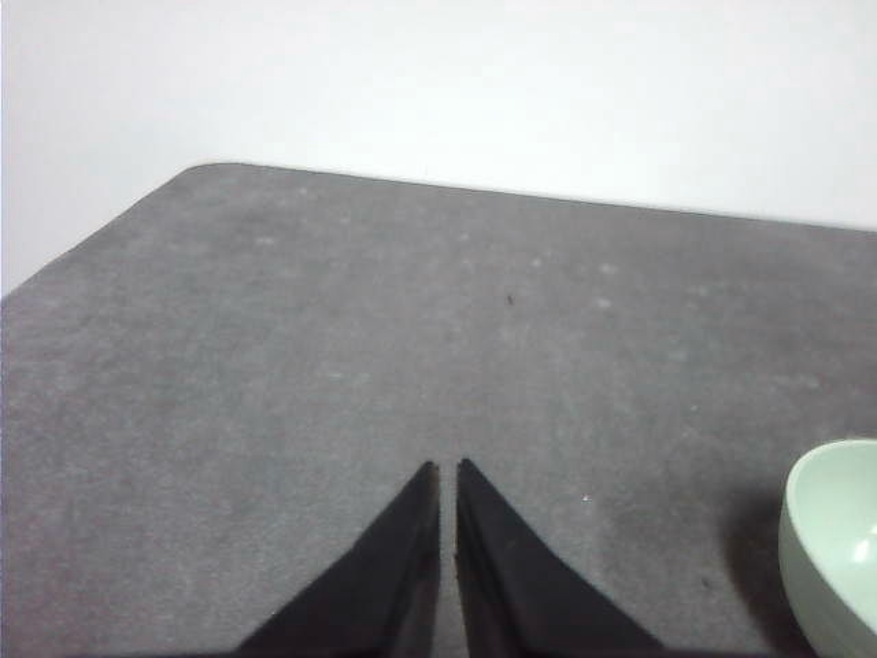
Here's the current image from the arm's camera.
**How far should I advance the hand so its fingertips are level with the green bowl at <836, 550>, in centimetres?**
12.5 cm

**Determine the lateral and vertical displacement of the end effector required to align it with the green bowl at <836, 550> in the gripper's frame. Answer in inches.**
6.9 in right, then 4.8 in down

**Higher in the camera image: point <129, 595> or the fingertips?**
the fingertips

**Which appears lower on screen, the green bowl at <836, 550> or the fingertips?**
the green bowl at <836, 550>

